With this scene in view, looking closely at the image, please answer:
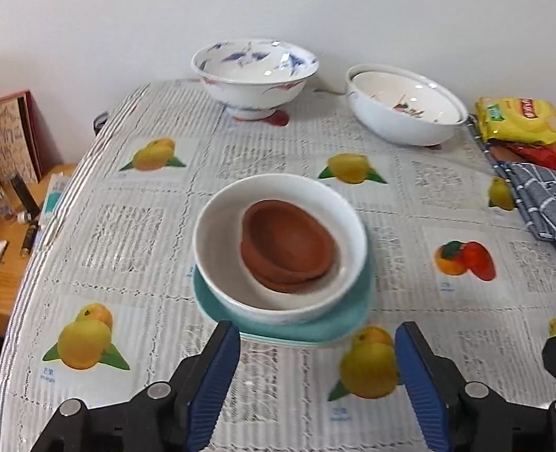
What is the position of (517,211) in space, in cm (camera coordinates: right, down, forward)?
(35.4, -2.8, 38.4)

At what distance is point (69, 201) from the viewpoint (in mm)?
330

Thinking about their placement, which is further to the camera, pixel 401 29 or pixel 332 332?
pixel 401 29

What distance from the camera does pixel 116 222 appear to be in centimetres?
31.3

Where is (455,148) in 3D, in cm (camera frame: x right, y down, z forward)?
(29.1, -13.5, 46.6)

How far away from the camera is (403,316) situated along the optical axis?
0.268m

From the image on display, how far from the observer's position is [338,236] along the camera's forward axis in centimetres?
24.9

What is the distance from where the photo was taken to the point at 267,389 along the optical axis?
8.73 inches

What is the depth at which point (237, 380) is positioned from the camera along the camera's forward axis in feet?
0.739

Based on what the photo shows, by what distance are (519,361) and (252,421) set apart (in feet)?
0.864

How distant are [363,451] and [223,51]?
54.4cm

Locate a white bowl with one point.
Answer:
[216,257]

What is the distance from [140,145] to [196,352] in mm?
291

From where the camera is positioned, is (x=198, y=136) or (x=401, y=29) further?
(x=401, y=29)

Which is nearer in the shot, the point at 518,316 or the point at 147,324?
the point at 147,324

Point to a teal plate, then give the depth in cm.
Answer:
[323, 327], 22.2 cm

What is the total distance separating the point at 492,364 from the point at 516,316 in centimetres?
7.6

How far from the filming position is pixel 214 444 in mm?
190

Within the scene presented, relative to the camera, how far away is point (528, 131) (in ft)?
1.373
